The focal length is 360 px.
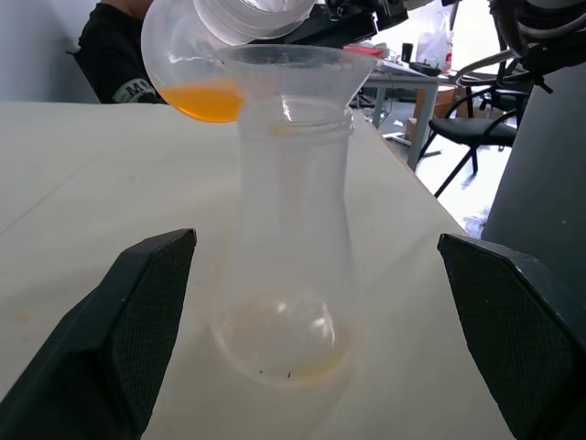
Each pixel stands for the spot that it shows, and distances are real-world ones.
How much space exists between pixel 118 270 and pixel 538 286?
0.079m

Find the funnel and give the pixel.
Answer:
[293,77]

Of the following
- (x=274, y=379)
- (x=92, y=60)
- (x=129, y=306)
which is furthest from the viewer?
(x=92, y=60)

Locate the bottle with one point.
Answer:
[288,266]

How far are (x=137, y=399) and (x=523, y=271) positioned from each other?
7.6cm

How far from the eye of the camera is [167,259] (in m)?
0.079

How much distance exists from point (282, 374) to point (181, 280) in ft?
0.377

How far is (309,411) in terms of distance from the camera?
0.166 m

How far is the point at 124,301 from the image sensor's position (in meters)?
0.061

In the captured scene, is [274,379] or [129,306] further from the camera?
[274,379]

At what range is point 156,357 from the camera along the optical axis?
2.81 inches

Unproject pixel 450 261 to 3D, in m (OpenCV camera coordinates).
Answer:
(0.042, 0.011, 0.096)

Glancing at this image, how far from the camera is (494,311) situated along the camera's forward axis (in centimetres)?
7.4

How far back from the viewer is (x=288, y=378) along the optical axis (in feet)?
0.593

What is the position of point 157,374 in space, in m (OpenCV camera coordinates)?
(-0.027, 0.031, 0.072)

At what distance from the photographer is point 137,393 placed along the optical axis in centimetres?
6.5

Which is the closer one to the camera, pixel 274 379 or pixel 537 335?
pixel 537 335

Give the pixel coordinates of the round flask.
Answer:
(210, 54)

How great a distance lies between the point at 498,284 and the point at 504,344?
1.2cm

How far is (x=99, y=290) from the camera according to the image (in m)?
0.065
